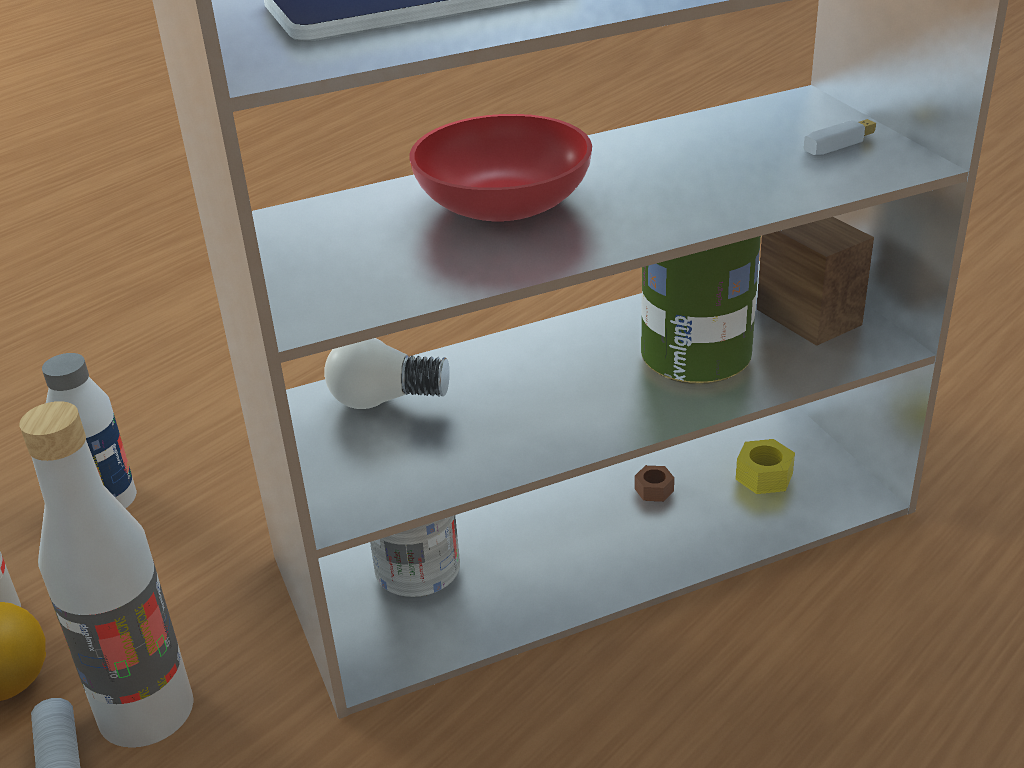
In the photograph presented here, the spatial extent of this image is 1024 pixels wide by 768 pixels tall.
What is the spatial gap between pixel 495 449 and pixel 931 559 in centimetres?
33.0

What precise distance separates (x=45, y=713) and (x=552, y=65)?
1186mm

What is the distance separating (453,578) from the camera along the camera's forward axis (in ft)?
2.76

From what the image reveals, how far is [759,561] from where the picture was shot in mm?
850

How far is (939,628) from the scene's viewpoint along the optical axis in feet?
2.62

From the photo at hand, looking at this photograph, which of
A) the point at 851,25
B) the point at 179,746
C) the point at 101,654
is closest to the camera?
the point at 101,654

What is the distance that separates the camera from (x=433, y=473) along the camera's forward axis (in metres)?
0.73

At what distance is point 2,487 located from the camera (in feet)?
3.19

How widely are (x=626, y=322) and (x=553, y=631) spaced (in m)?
0.22

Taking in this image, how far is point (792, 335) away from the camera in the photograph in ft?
2.76

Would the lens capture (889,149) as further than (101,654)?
Yes

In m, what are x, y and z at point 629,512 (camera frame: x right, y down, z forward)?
(0.087, 0.095, 0.899)

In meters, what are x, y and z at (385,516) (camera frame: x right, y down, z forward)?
(-0.073, 0.077, 0.705)

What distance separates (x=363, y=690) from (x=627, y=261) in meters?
0.32

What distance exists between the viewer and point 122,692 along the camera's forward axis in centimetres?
72.3

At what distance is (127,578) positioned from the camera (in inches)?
27.01

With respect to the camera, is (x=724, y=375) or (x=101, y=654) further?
(x=724, y=375)
